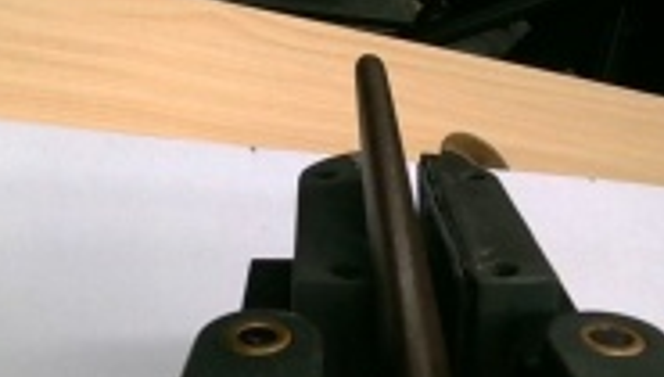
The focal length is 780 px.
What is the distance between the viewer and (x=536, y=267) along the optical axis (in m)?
0.083

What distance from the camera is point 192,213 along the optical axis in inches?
11.22

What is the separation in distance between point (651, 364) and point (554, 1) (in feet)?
4.668

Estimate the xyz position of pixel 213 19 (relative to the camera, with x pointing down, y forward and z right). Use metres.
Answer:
(-0.080, 0.373, -0.056)

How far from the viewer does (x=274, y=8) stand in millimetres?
1353

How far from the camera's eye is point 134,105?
1.056ft

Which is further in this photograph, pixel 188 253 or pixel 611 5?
pixel 611 5

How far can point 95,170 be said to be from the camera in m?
0.274

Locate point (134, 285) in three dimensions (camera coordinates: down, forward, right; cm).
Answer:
(3.2, 25.9, -6.6)

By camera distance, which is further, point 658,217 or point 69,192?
point 658,217

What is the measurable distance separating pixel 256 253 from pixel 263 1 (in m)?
1.111

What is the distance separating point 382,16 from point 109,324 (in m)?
1.305

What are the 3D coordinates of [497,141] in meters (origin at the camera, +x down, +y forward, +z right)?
(-0.026, 0.434, 0.092)

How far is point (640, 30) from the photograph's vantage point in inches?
54.77

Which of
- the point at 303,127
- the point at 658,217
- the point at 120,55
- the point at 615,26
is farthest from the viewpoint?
the point at 615,26

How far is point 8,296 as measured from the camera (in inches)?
9.28

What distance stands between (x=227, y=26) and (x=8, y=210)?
159 mm

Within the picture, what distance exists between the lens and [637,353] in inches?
2.81

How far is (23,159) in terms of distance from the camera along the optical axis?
26.3cm

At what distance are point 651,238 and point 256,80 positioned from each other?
0.232 metres

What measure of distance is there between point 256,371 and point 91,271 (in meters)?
0.198

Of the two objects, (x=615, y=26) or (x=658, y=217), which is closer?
(x=658, y=217)

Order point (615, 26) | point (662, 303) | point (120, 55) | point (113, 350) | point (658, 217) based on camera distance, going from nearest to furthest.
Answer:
point (113, 350) < point (120, 55) < point (662, 303) < point (658, 217) < point (615, 26)
